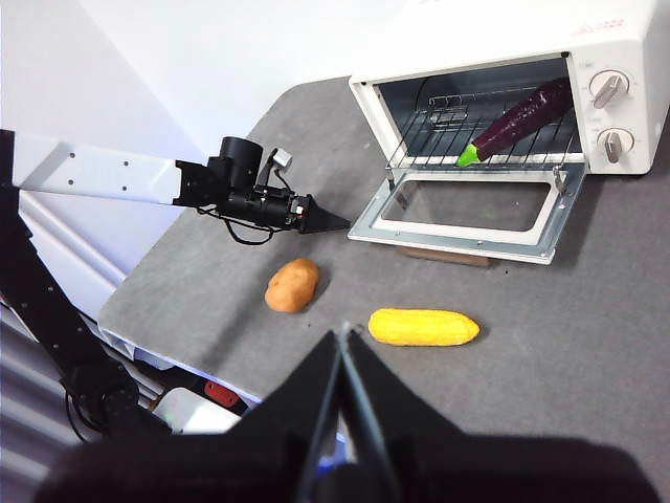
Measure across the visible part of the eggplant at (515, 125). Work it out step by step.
Real size ≈ 3.8 cm
Edges: (505, 112), (523, 136)
Size in the image = √((523 − 505)² + (136 − 112)²) = 30 px
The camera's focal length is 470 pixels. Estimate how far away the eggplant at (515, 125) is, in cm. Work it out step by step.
Distance from the camera = focal length × real size ÷ size in the image = 470 × 3.8 ÷ 30 = 59.5 cm
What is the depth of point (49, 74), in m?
1.39
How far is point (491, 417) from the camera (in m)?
0.48
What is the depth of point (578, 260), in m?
0.55
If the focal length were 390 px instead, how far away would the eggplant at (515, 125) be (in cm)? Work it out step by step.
Distance from the camera = focal length × real size ÷ size in the image = 390 × 3.8 ÷ 30 = 49.4 cm
